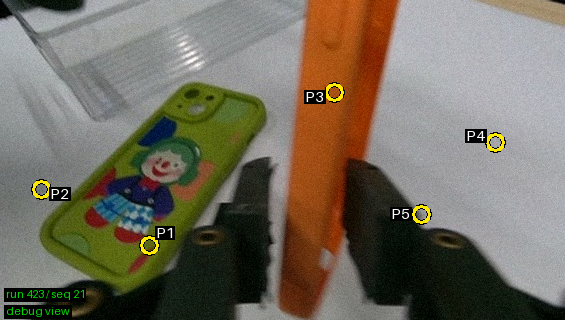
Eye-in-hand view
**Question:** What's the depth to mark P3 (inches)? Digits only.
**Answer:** 2.7

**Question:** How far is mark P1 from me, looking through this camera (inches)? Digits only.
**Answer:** 6.6

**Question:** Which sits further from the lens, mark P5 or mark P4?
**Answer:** mark P4

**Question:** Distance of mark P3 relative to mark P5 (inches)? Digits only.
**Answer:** 5.5

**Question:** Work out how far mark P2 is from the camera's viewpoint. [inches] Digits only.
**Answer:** 8.4

